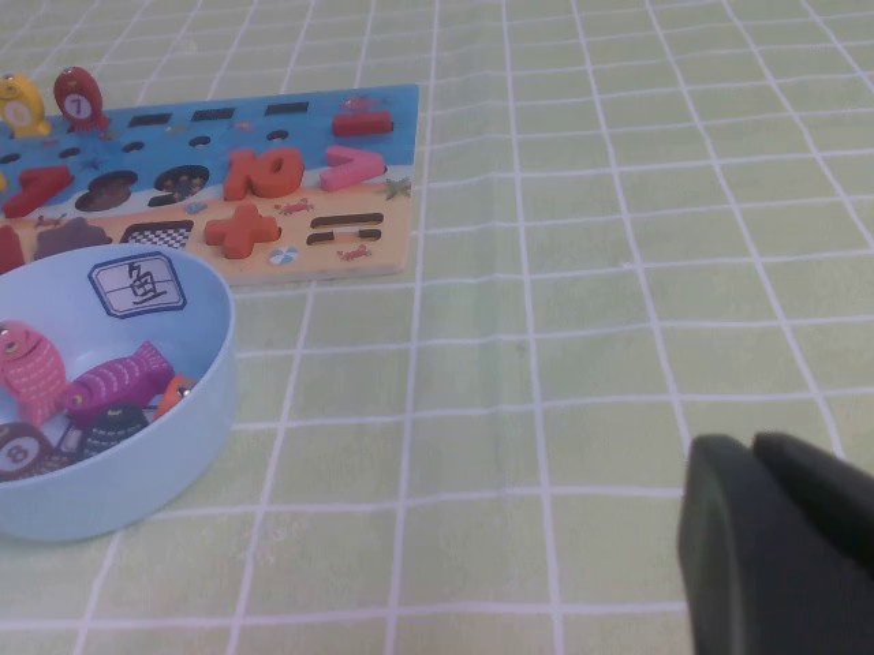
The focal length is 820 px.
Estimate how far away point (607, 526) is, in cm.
26.0
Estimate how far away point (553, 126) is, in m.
0.454
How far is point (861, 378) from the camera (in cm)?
29.3
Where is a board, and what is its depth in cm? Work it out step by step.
Pixel: (150, 173)
Opposite edges: (39, 206), (411, 178)
Span in the image = √((411 - 39)² + (206 - 178)²) = 373 px
Physical span ≈ 19.7 cm
Distance = focal length · physical span / span in the image = 820 · 19.7 / 373 = 43.3 cm
